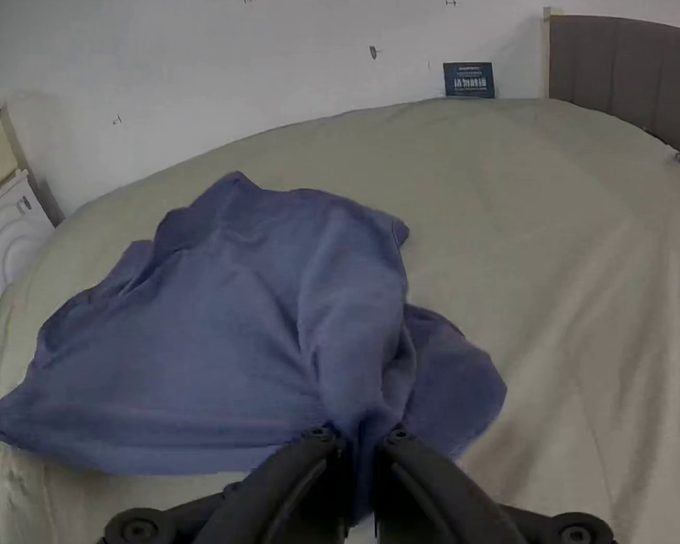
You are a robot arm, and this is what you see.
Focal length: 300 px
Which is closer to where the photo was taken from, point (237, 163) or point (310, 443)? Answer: I'd say point (310, 443).
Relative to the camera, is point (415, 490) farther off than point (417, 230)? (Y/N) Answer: N
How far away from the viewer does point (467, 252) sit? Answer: Point (467, 252) sits about 24.5 cm away.
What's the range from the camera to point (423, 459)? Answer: About 7.0 cm from the camera.
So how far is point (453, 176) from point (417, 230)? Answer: Straight line: 12.9 cm.
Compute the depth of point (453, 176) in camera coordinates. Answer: Approximately 35.3 cm.
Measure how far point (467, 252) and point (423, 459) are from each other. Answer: ~21.0 cm
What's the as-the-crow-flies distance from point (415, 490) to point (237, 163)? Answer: approx 70.8 cm
